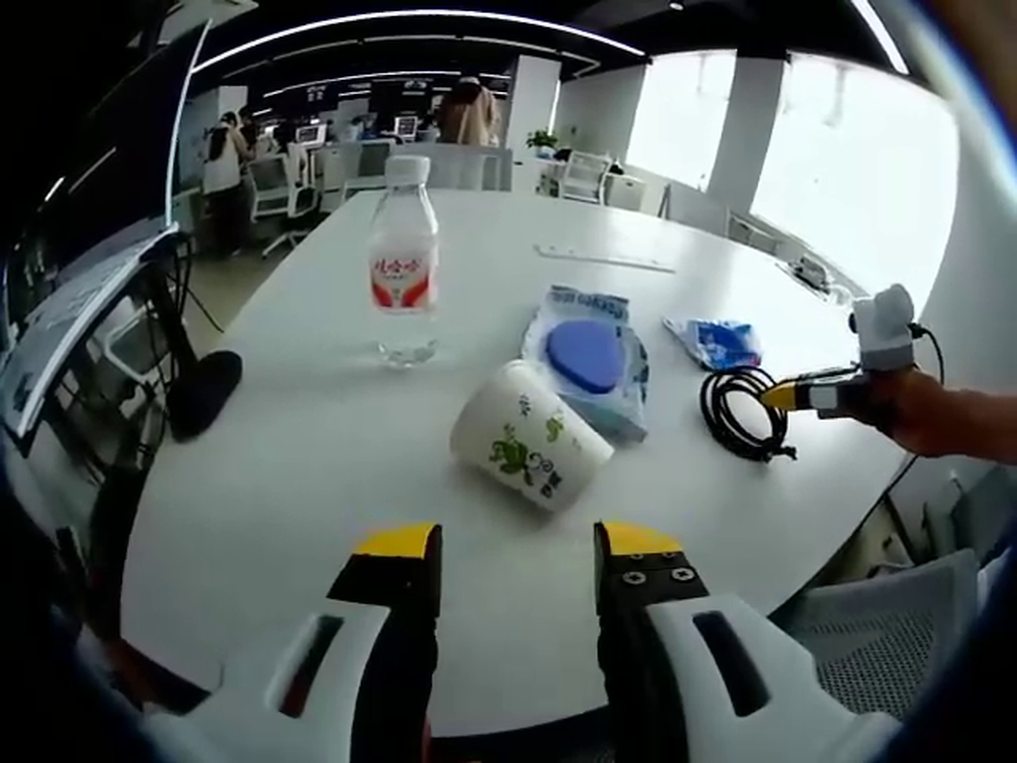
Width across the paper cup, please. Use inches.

3.1

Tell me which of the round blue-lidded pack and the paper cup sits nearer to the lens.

paper cup

